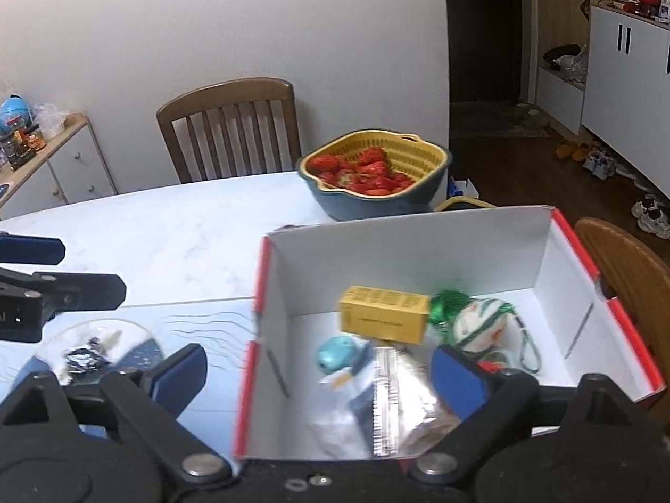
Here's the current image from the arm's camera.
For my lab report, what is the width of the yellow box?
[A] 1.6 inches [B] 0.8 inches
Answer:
A
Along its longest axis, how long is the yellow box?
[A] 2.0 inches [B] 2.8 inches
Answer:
B
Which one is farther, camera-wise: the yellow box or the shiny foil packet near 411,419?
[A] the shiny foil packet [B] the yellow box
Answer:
B
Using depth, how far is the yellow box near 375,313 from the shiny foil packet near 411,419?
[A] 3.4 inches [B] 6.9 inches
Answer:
A
